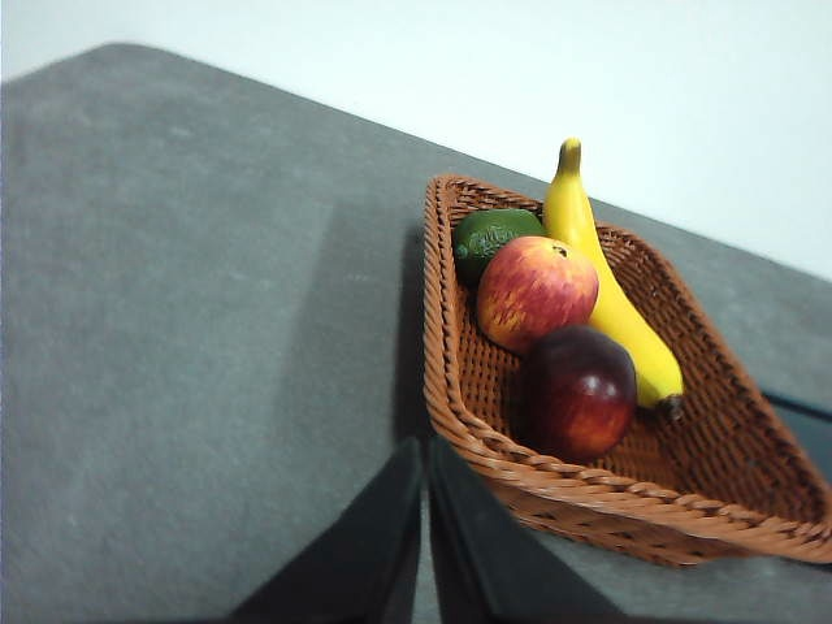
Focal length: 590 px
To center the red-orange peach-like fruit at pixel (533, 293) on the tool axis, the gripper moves 6.0 centimetres right and 3.6 centimetres down.
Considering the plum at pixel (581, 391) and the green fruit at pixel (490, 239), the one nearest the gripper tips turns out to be the plum.
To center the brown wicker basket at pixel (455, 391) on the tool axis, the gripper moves 1.1 centimetres right and 4.1 centimetres down.
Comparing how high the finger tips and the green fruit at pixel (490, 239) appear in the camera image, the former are lower.
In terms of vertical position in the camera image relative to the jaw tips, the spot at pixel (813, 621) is further down.
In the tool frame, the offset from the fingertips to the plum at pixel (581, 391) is 7.1 centimetres right, 5.8 centimetres down and 13.7 centimetres forward.
